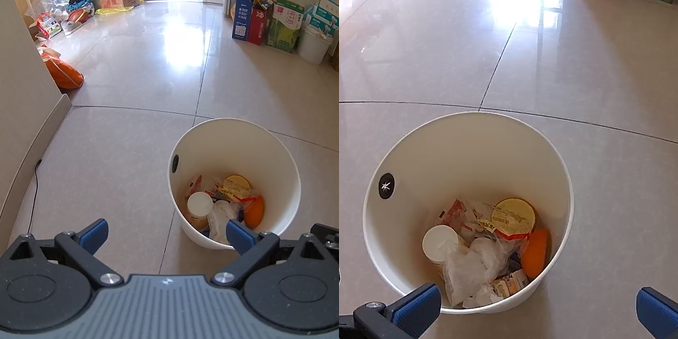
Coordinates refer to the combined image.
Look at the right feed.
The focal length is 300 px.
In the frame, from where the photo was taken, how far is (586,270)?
0.48 m

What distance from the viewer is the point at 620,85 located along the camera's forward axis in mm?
693

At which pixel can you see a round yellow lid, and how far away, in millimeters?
[514,216], 457 millimeters

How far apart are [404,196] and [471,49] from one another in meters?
0.55

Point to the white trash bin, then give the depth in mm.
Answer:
[468, 165], 458 mm

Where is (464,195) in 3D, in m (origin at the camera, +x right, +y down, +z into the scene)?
(-0.074, 0.043, 0.504)

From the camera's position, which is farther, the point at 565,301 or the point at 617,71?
the point at 617,71

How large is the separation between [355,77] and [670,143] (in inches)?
35.32

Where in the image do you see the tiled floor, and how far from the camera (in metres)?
(631, 121), 0.634 metres

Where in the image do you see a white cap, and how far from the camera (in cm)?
[439,243], 41.8 cm

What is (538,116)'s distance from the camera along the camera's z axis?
66.3 centimetres

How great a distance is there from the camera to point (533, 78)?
726 millimetres

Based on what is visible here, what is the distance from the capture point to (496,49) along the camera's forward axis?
79.9cm

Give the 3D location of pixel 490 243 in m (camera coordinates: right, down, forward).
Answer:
(-0.027, 0.107, 0.438)

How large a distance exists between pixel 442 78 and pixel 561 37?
1.136 feet

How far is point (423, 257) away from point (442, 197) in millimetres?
101

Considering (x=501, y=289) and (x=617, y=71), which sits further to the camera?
(x=617, y=71)

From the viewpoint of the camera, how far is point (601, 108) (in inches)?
25.92

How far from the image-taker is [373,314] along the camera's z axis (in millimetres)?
80

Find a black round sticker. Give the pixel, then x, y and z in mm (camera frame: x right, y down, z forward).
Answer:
[387,186], at (-155, 16, 366)

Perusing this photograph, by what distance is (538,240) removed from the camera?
43.3 centimetres
